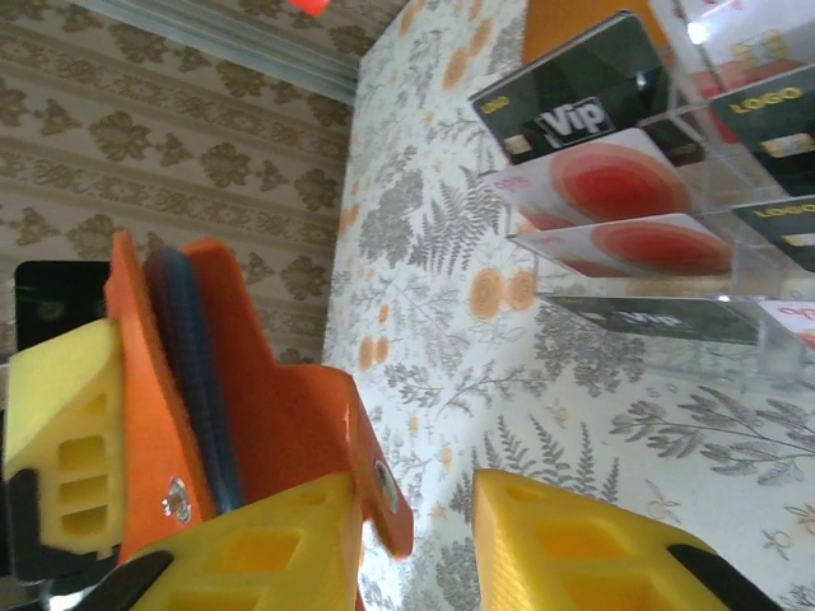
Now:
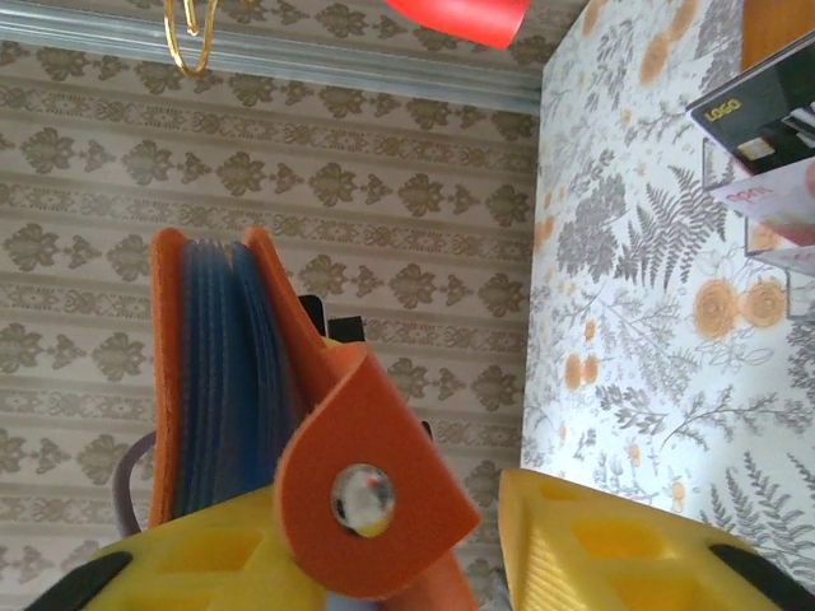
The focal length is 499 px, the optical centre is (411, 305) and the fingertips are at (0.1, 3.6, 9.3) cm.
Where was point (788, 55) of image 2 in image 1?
[541, 63]
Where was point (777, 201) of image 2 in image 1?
[531, 192]
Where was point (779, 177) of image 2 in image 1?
[532, 169]
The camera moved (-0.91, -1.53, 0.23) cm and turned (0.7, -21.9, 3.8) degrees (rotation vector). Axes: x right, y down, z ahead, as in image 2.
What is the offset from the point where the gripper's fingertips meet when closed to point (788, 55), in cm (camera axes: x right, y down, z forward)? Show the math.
Match in image 1: (541, 63)
Lens distortion: small
Without the rotation = (541, 63) rotated by (-0.7, 21.9, -3.8) degrees = (757, 8)
Disparity in y = 8 - 55 = -47 px
Pixels from centre = 8 - 305 = -297 px
Depth = (focal length * move down - pixels from centre * move ahead) / disparity = (499 * (-1.53) - (-297) * 0.23) / (-47) = (-763.47 - (-68.31)) / (-47) = -695.16 / (-47) = 14.8 cm
Right of the camera ~ 11.4 cm
Down from the camera ~ -7.5 cm
From the fingertips = (right, down, depth) - fingertips = (11.4, -7.5, 14.8) - (0.1, 3.6, 9.3) = (11.3, -11.1, 5.5) cm
If I closed now, would that point be between the fingertips? no
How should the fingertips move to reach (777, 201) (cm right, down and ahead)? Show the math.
Match in image 1: (531, 192)
Lens distortion: small
Without the rotation = (531, 192) rotated by (-0.7, 21.9, -3.8) degrees = (755, 161)
Disparity in y = 161 - 201 = -40 px
Pixels from centre = 161 - 305 = -144 px
Depth = (focal length * move down - pixels from centre * move ahead) / disparity = (499 * (-1.53) - (-144) * 0.23) / (-40) = (-763.47 - (-33.12)) / (-40) = -730.35 / (-40) = 18.3 cm
Right of the camera ~ 13.7 cm
Down from the camera ~ -3.8 cm
From the fingertips = (right, down, depth) - fingertips = (13.7, -3.8, 18.3) - (0.1, 3.6, 9.3) = (13.6, -7.4, 9.0) cm
If I closed now, would that point be between the fingertips? no
